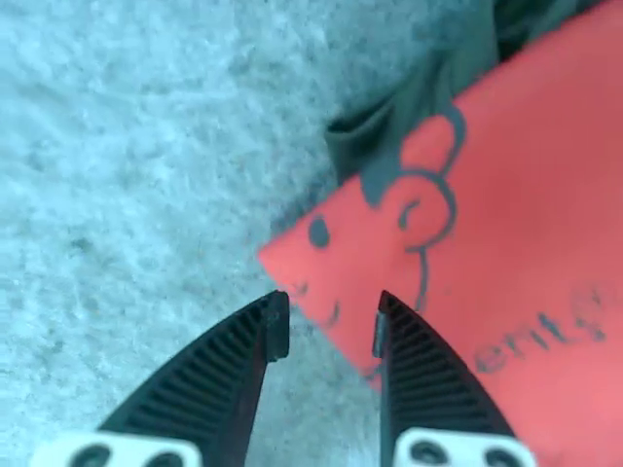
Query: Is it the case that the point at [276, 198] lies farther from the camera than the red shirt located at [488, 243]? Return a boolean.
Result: true
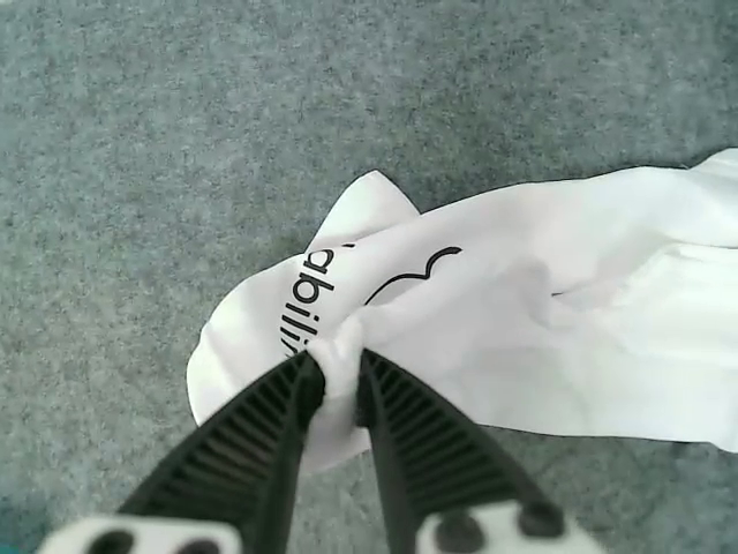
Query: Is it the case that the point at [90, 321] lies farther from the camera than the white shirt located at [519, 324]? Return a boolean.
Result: true
